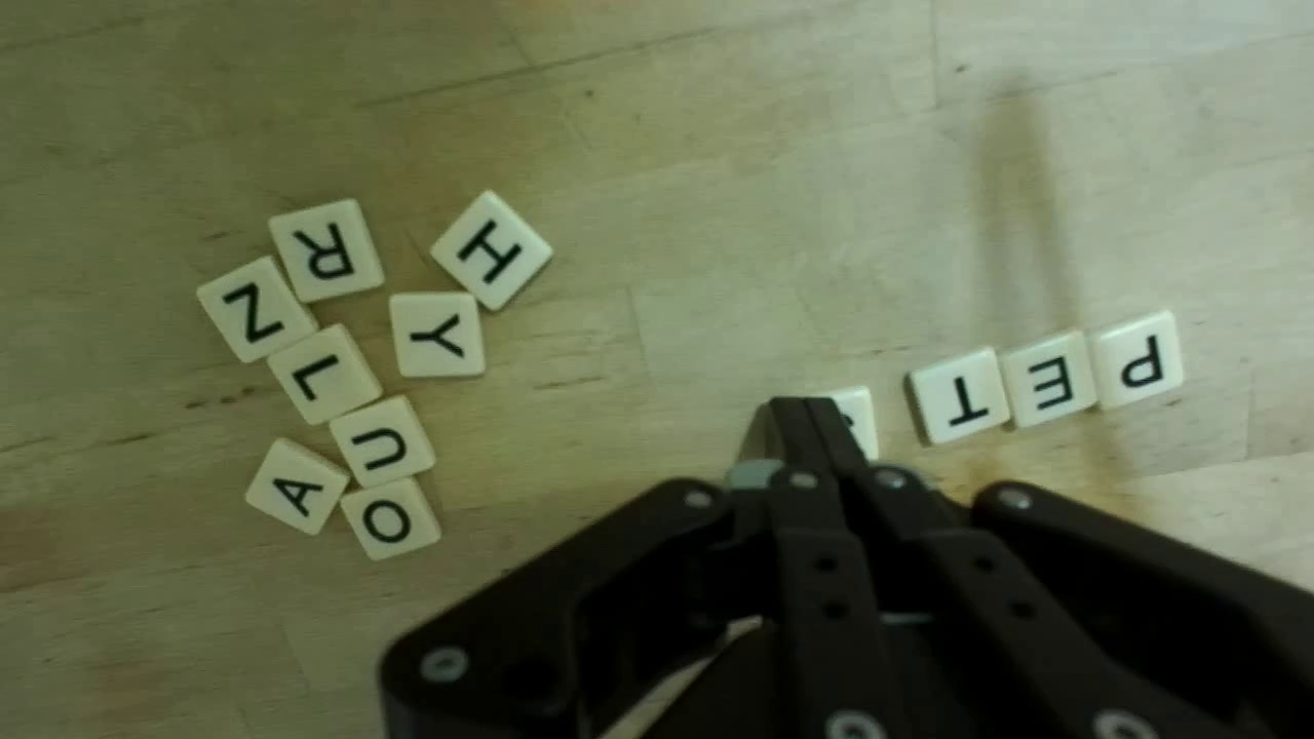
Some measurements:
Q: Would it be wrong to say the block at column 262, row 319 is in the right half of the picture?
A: yes
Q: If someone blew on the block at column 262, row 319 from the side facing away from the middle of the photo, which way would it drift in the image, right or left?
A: right
